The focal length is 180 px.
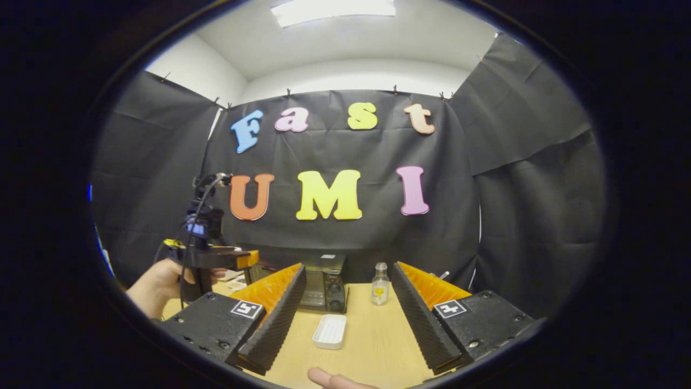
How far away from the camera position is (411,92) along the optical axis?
1019 mm

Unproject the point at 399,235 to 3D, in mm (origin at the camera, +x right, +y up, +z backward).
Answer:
(260, -208, -810)

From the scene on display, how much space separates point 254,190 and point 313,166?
1.241ft

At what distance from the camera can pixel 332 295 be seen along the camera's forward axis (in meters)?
0.428

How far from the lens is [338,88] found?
1.093m

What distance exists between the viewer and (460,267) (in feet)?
2.397

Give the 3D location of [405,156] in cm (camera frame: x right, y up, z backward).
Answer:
(31.8, 25.8, -88.6)

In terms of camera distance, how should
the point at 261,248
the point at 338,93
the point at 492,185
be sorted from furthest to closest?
the point at 338,93
the point at 261,248
the point at 492,185

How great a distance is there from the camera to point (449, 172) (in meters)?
0.830

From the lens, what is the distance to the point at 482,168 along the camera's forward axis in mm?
710

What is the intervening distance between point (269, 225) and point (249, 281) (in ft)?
1.459

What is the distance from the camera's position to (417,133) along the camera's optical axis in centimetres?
90.4

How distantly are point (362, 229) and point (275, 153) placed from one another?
68.9cm

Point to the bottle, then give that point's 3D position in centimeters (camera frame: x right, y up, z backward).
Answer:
[380, 283], at (10.9, -31.3, -48.8)

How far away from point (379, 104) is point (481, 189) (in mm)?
869

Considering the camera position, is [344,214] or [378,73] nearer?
[344,214]

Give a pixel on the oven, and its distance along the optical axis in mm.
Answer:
(324, 286), 437 mm

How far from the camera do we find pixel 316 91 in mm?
1012

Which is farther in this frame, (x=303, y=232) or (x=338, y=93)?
(x=338, y=93)

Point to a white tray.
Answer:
(330, 330)
